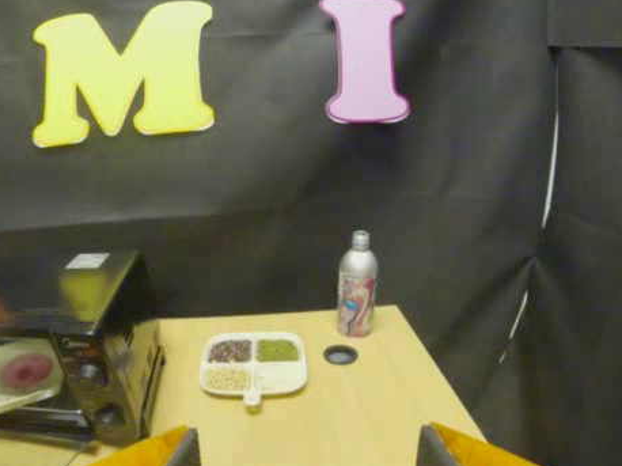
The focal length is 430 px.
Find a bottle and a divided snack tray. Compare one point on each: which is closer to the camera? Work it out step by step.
Bottle: pixel (360, 268), depth ≈ 67.3 cm
Divided snack tray: pixel (239, 374), depth ≈ 60.5 cm
Compare the depths: 60.5 < 67.3
Closer: divided snack tray
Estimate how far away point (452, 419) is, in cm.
51.1
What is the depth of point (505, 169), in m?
0.834
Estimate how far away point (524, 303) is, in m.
0.964
